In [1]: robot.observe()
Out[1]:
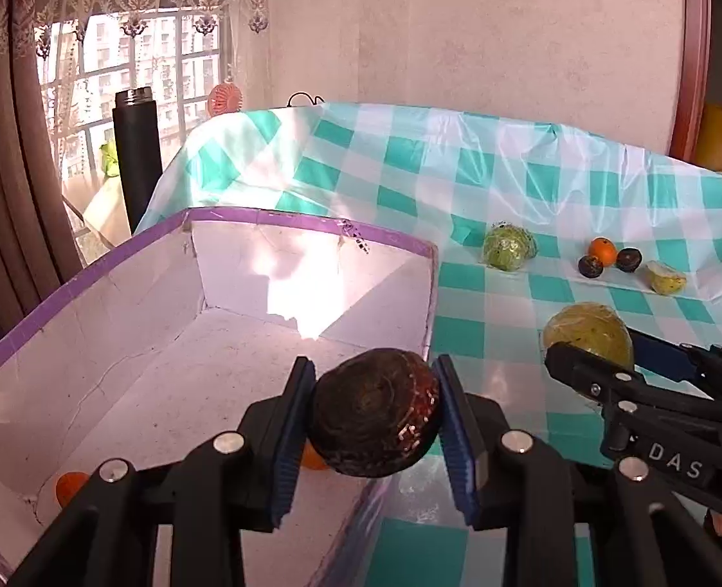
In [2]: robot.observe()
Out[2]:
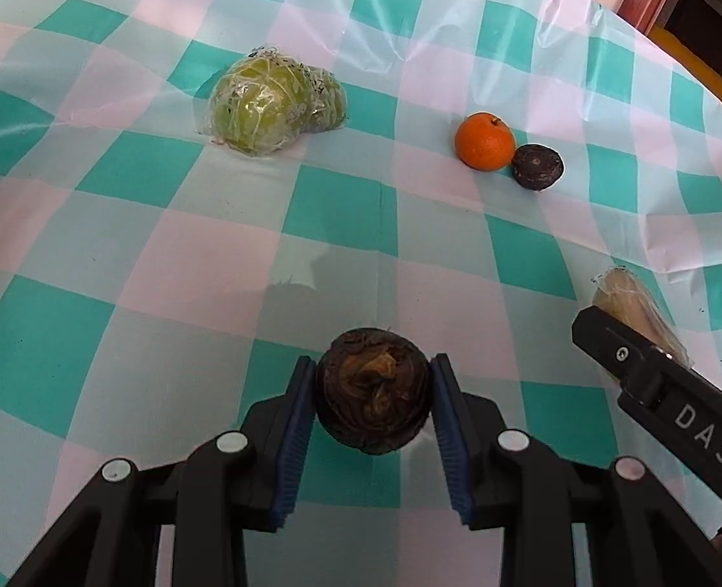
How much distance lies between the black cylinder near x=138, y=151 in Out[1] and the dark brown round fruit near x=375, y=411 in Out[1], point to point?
50.9cm
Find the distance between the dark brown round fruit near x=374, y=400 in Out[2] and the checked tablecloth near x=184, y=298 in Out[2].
8.6cm
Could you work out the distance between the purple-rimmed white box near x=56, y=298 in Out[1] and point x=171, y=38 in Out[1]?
104.2cm
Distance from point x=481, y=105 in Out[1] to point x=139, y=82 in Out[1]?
98.7cm
